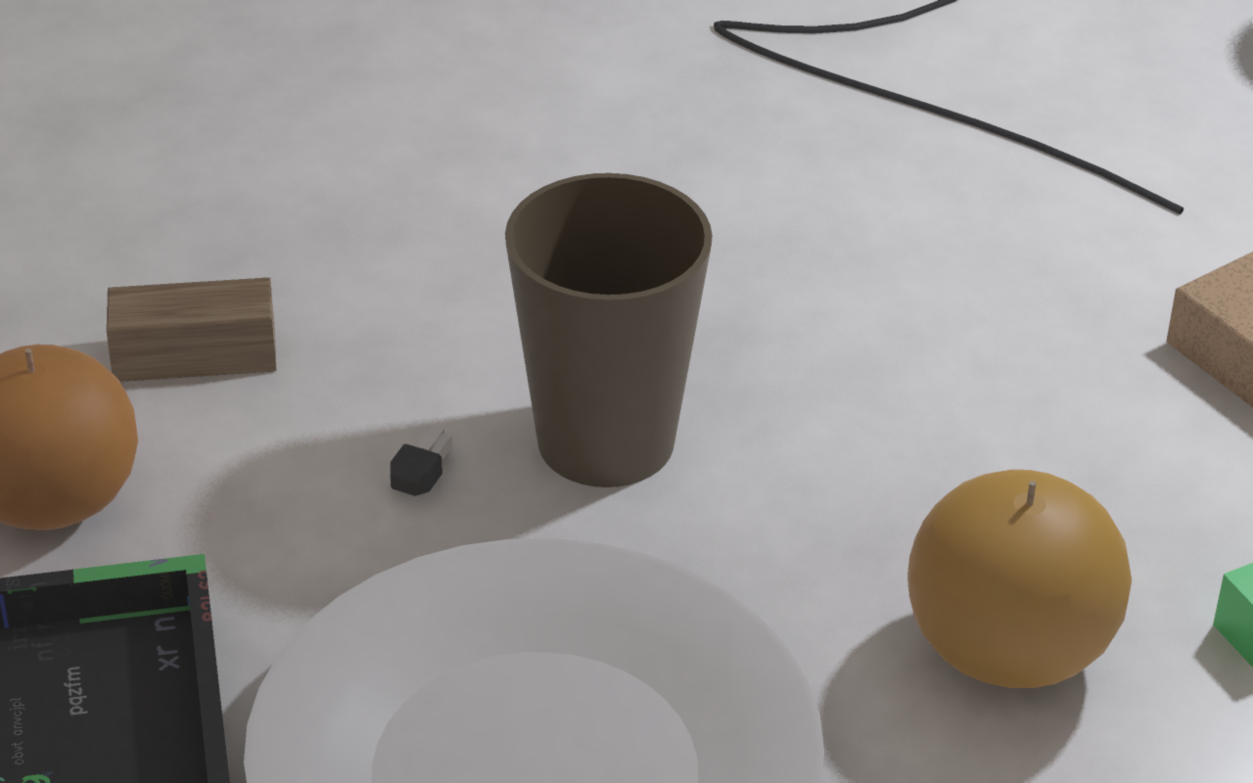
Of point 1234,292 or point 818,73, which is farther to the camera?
point 818,73

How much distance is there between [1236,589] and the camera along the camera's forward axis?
1.076 m

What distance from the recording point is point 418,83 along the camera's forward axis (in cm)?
136.8

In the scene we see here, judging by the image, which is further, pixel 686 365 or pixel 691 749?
pixel 686 365

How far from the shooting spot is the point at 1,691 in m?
1.060

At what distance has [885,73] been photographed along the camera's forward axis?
1380 mm

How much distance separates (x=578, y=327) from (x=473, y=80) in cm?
31.4

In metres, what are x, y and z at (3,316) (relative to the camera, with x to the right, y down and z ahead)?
(-0.269, -0.032, 1.231)

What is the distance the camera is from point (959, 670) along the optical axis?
3.474 feet

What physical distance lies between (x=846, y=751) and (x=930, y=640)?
5.2cm

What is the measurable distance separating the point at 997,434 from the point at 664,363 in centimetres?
15.9

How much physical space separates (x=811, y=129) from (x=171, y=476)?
36.6 cm

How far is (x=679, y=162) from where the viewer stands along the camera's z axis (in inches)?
52.06

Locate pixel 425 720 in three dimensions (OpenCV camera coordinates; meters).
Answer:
(-0.074, 0.121, 1.051)

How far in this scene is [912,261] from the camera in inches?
49.95

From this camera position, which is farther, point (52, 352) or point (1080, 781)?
point (52, 352)

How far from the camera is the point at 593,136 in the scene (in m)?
1.337
